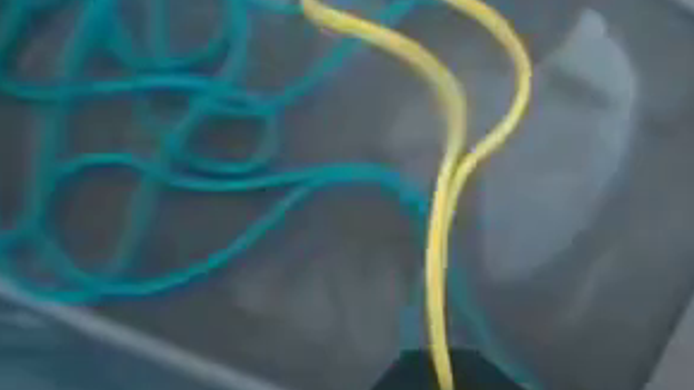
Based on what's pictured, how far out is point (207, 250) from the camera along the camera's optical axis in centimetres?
17.7

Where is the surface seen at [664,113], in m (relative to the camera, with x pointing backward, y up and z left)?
(-0.188, 0.019, -0.077)

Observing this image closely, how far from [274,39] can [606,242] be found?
93mm

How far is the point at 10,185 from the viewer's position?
170 mm

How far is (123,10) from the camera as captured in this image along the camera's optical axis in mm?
167

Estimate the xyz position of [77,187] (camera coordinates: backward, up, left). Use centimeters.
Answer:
(-17.2, 0.1, 5.9)

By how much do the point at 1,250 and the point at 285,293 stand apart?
0.207 ft

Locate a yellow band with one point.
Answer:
[434,75]

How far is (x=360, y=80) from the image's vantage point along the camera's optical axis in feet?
0.579

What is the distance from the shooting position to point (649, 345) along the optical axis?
7.66 inches

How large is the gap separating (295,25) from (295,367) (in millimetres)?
78

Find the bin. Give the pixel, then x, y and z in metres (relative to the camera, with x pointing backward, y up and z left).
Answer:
(649, 75), at (-0.186, 0.028, -0.072)

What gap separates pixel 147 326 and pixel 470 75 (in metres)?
0.093

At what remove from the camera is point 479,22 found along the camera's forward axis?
17.8 cm

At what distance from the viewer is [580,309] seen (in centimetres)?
19.1

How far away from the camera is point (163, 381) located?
180mm

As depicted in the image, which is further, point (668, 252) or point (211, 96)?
point (668, 252)
